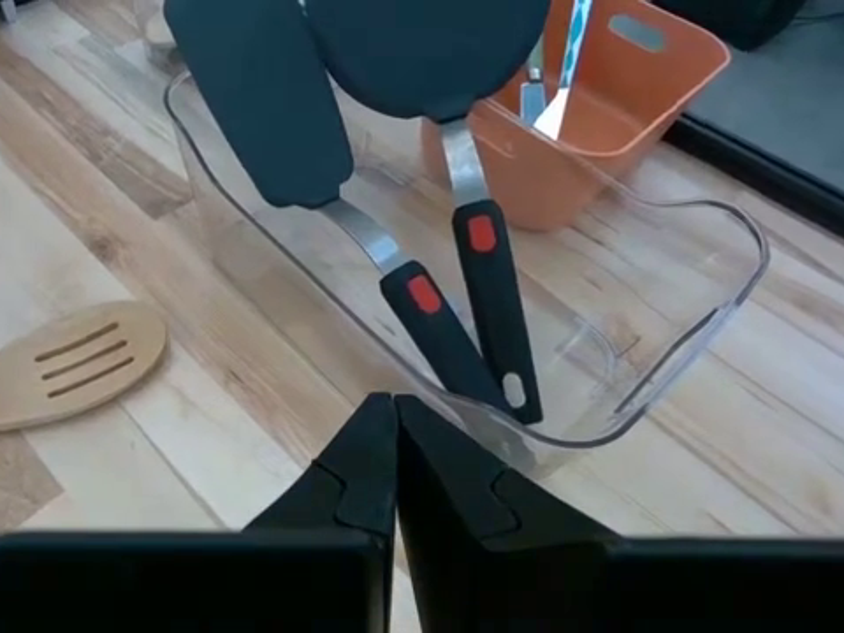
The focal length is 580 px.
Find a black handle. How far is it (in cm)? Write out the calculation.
Location: (477, 218)
Opposite edges: (474, 202), (521, 420)
Apparent size = √((521 - 474)² + (420 - 202)²) = 223 px
True size ≈ 11.5 cm
Depth = focal length × true size / apparent size = 580 × 11.5 / 223 = 29.9 cm
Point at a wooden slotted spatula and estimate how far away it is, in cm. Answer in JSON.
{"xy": [67, 368], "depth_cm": 29.8}
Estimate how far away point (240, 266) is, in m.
0.352
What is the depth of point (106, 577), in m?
0.035
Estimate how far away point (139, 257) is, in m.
0.349
